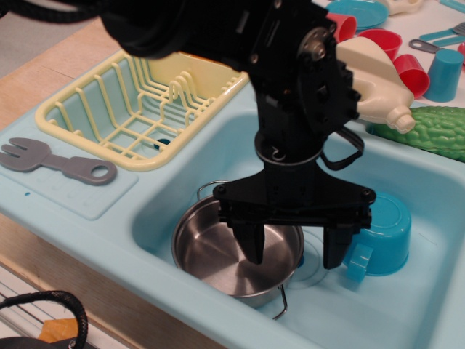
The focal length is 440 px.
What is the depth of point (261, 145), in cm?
24.9
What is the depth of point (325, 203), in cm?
27.2
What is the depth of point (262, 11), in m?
0.170
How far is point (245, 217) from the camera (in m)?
0.291
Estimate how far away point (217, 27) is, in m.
0.163
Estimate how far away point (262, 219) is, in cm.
29.8
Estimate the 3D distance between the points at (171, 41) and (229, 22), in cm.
3.2
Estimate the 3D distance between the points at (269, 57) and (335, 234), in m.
0.143
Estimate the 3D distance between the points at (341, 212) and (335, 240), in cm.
2.0
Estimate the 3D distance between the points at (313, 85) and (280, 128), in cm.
3.6
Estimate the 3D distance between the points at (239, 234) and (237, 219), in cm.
1.3
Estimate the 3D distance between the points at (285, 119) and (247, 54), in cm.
5.6
